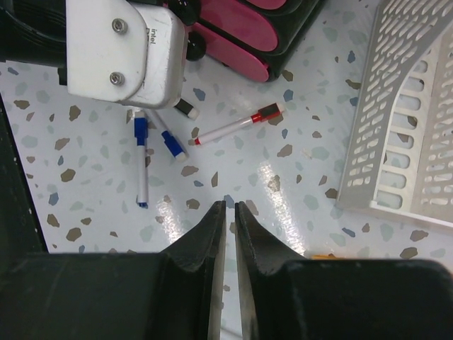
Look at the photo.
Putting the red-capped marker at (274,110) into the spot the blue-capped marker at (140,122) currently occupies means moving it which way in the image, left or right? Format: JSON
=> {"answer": "left"}
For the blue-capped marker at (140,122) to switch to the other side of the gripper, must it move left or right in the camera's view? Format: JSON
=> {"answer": "right"}
